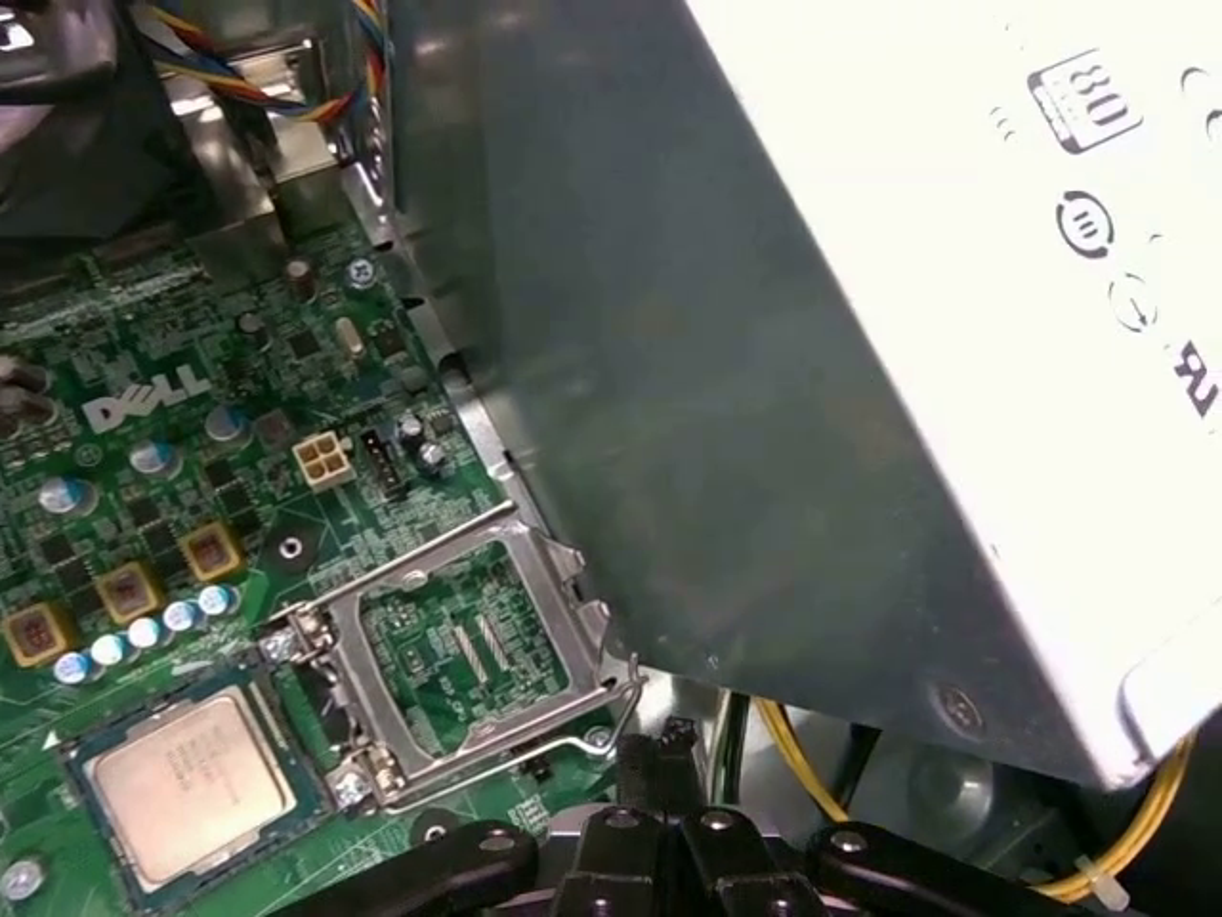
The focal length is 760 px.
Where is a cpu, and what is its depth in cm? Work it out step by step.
Location: (186, 784)
Edge pixels: (158, 720), (228, 860)
Size in the image = √((228 - 158)² + (860 - 720)²) = 157 px
Real size ≈ 3.3 cm
Depth = focal length × real size / size in the image = 760 × 3.3 / 157 = 16.0 cm
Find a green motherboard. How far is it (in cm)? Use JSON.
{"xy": [174, 478], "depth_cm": 17.4}
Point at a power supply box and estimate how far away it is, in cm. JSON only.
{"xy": [955, 285], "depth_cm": 6.3}
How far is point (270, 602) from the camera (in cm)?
17.5
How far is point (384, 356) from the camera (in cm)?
19.1
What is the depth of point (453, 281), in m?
0.174
